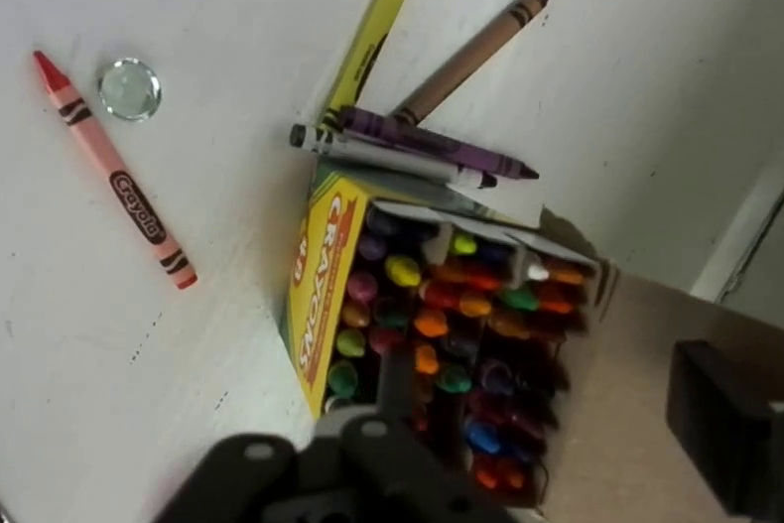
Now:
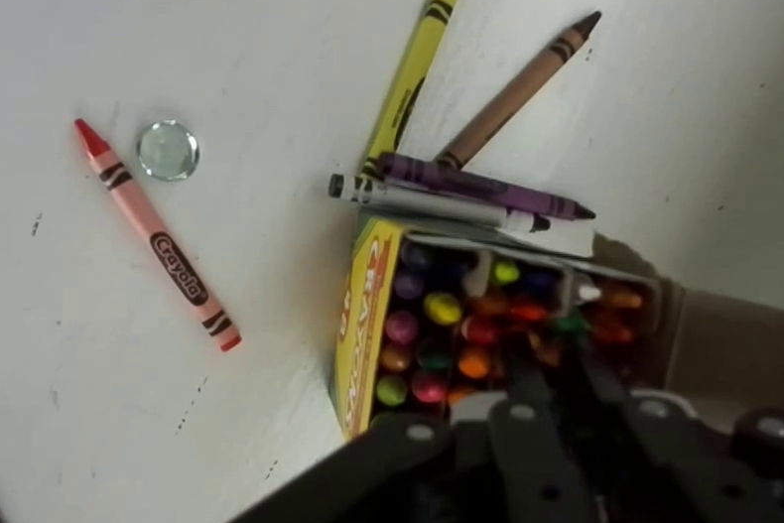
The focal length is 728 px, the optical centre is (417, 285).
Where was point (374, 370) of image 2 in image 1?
[335, 323]
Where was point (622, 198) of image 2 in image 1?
[565, 161]
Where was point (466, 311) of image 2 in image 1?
[425, 275]
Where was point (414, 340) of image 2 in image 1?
[374, 298]
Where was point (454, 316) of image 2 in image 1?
[413, 280]
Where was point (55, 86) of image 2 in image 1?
[12, 16]
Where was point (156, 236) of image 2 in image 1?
[115, 175]
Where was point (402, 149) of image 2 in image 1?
[362, 102]
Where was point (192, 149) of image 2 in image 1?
[154, 89]
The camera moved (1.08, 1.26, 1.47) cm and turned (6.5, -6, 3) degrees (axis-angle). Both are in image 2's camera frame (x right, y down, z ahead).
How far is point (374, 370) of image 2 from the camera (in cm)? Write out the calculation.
Same point in image 1: (335, 323)
Lens distortion: small
With the camera's turn undone = (335, 323) rotated by (-6.5, 6, -3) degrees = (415, 409)
Shift in x = 415 - 374 = 41 px
Pixels from centre = 415 - 417 = -2 px
Depth = (focal length × move right - pixels from centre × move ahead) / shift = (728 × 1.08 - (-2) × 1.47) / 41 = (786.24 - (-2.94)) / 41 = 789.18 / 41 = 19.2 cm
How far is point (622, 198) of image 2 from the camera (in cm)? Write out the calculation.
Same point in image 1: (565, 161)
Lens distortion: small
With the camera's turn undone = (565, 161) rotated by (-6.5, 6, -3) degrees = (639, 233)
Shift in y = 233 - 198 = 35 px
Pixels from centre = 233 - 285 = -52 px
Depth = (focal length × move down - pixels from centre × move ahead) / shift = (728 × 1.26 - (-52) × 1.47) / 35 = (917.28 - (-76.44)) / 35 = 993.72 / 35 = 28.4 cm
